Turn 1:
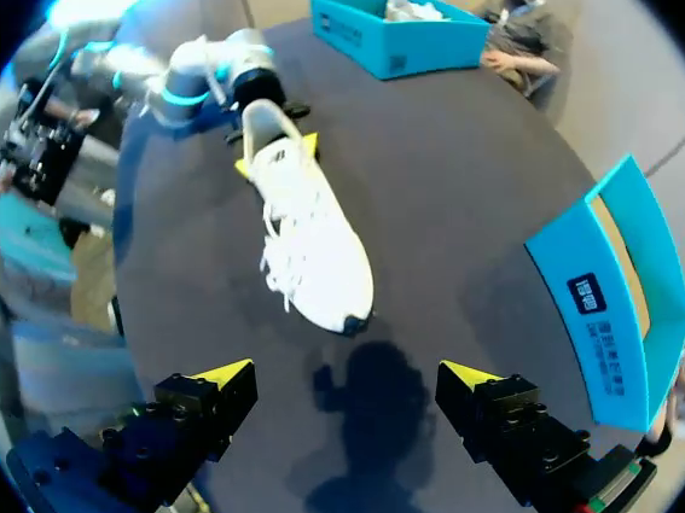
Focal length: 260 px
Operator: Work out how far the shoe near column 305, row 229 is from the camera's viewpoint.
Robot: 0.249 m
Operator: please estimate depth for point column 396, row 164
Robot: 0.358 m
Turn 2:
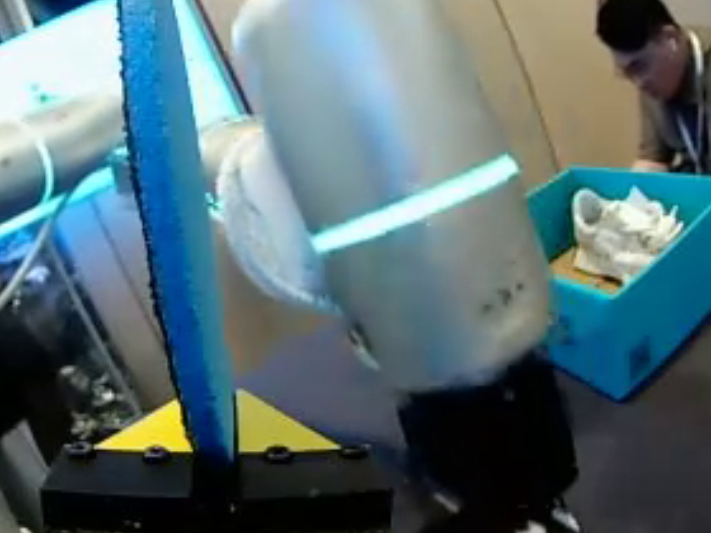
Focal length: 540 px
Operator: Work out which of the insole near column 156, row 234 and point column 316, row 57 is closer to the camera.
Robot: The insole near column 156, row 234
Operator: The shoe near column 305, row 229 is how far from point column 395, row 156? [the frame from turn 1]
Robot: 0.208 m
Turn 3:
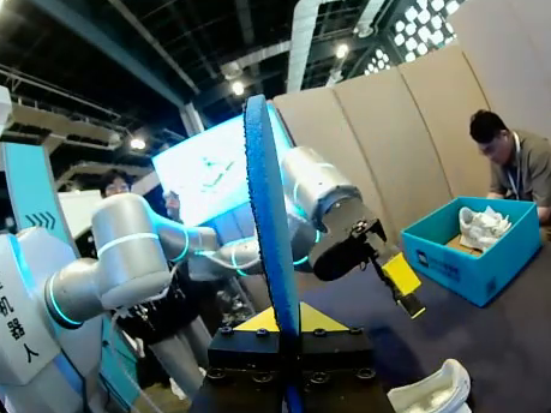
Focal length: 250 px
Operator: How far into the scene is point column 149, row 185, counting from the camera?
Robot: 2.354 m
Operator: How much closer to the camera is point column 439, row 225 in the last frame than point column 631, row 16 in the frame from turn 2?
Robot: 0.298 m
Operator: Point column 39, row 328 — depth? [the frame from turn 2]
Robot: 1.999 m
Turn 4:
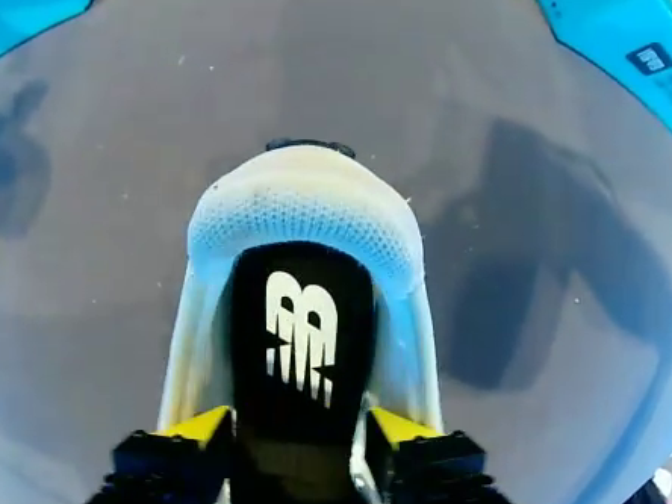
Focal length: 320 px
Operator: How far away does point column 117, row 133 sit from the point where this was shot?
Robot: 0.148 m
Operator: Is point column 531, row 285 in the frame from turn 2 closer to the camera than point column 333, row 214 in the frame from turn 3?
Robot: Yep
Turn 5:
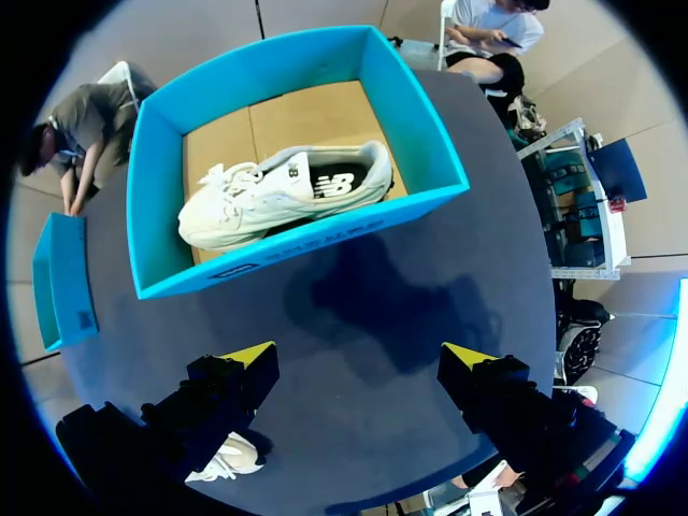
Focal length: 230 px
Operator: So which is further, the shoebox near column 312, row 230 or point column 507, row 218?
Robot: Point column 507, row 218
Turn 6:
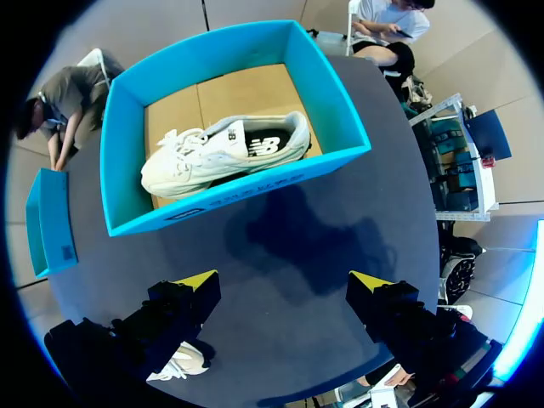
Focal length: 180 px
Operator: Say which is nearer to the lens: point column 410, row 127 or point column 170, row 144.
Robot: Point column 170, row 144
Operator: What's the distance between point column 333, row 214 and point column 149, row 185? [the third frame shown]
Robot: 2.428 m
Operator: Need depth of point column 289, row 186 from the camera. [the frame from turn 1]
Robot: 0.252 m
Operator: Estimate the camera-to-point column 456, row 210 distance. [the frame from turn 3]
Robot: 0.762 m
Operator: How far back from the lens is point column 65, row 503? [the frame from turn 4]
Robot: 0.131 m
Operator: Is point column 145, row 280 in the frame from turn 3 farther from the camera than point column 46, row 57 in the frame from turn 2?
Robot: Nope
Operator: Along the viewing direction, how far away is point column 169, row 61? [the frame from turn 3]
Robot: 3.817 m
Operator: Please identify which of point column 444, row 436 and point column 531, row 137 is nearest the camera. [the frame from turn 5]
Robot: Point column 444, row 436
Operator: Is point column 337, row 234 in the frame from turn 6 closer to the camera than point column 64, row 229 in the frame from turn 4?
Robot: Nope
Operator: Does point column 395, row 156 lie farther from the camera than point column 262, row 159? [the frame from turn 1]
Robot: Yep
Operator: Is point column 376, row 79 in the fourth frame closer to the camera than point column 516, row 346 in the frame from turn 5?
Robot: Yep
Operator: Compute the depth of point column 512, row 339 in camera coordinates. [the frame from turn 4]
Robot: 0.188 m
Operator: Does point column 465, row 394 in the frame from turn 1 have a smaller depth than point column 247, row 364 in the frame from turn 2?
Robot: Yep
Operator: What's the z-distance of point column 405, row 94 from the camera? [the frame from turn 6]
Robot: 1.068 m
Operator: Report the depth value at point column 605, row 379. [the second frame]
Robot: 0.583 m
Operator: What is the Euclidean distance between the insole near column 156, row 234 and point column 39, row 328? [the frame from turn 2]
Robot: 2.345 m
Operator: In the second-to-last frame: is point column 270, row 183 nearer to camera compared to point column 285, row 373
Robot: Yep
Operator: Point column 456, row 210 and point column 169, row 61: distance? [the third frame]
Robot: 4.844 m
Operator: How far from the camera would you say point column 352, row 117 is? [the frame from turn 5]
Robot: 0.323 m
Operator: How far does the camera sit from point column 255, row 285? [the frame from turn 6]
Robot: 0.317 m
